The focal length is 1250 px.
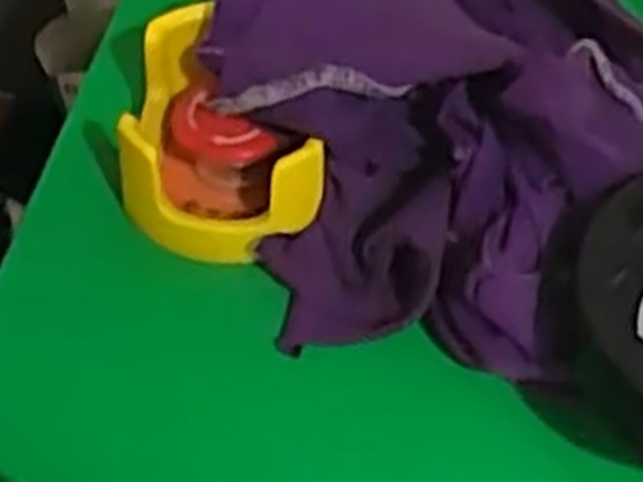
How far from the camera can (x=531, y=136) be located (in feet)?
1.18

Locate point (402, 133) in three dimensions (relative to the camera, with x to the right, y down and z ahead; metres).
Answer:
(0.026, -0.035, 0.401)

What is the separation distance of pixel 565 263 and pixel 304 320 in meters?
0.08

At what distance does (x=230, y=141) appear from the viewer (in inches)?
15.55

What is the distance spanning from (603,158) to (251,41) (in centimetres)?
11.8

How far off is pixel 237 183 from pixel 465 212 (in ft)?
0.27

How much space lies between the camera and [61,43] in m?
1.10

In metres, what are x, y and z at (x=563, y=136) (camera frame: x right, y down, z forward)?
(0.069, -0.030, 0.351)

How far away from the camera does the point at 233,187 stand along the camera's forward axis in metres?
0.41

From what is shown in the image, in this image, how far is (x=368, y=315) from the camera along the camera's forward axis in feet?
1.26

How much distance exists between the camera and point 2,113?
119.1cm

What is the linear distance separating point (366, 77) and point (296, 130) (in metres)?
0.03

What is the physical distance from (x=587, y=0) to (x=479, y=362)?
5.32 inches

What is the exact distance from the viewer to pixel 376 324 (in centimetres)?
38.3

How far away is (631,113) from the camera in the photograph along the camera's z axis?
0.38 metres

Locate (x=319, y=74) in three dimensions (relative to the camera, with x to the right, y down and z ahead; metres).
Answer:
(0.000, -0.050, 0.369)

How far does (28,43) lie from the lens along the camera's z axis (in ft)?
3.69

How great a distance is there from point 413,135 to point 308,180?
0.04m
